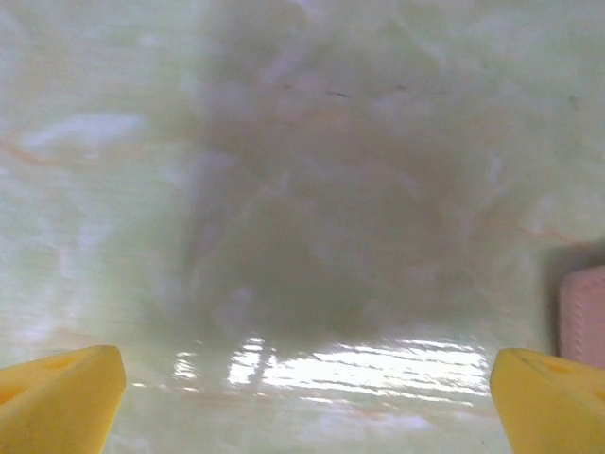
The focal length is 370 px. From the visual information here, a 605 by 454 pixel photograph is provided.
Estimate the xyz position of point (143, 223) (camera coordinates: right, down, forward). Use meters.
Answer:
(-0.043, -0.001, 0.100)

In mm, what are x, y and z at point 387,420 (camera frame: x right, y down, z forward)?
(27, 61, 116)

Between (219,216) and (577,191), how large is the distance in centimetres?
10.4

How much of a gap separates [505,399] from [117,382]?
0.307 ft

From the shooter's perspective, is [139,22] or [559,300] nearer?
[139,22]

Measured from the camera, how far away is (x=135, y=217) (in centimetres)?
9.9

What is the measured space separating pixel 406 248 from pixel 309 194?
32 mm

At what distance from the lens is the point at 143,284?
102 mm

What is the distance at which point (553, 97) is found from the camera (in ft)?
0.339

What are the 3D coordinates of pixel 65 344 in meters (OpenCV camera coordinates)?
(-0.066, 0.033, 0.103)

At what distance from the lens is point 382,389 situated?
0.114 metres

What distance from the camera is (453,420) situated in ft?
0.387

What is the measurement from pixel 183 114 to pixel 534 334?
0.401 ft

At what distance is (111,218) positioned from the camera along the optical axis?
9.9 centimetres

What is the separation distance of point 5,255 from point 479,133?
13.3 cm

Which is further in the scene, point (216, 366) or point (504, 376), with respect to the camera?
point (216, 366)

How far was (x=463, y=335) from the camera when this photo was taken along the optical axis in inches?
4.45

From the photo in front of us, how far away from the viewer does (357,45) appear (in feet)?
0.317

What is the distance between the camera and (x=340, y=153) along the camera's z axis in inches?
3.98

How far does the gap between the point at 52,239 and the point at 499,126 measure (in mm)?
126
